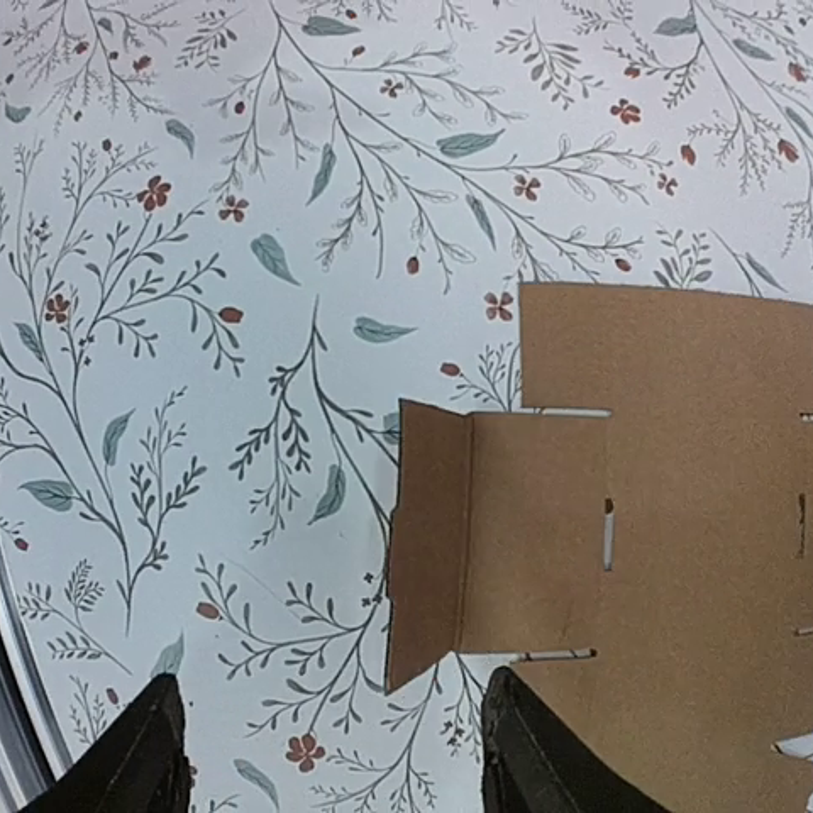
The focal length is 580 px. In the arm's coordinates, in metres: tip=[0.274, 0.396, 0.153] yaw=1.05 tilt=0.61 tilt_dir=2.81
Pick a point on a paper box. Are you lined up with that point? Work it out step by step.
Paper box: at (735, 495)
Going straight down, the gripper lands at: (376, 584)
Gap right in the picture ≈ 0.167 m
Gap up in the picture ≈ 0.027 m
Picture right, in the arm's axes = (cos(yaw), sin(yaw)) = (cos(1.05), sin(1.05)) = (0.498, 0.867)
Picture up, in the arm's axes = (-sin(yaw), cos(yaw)) = (-0.867, 0.498)
Move = gap right × picture right + gap up × picture up = 0.167 × (0.498, 0.867) + 0.027 × (-0.867, 0.498) = (0.060, 0.158) m
New position = tip + move = (0.274, 0.396) + (0.060, 0.158) = (0.334, 0.554) m
Distance to move = √(0.060² + 0.158²) = 0.169 m
Lined up (within 0.02 m)? 0.169 ≥ 0.02, so no
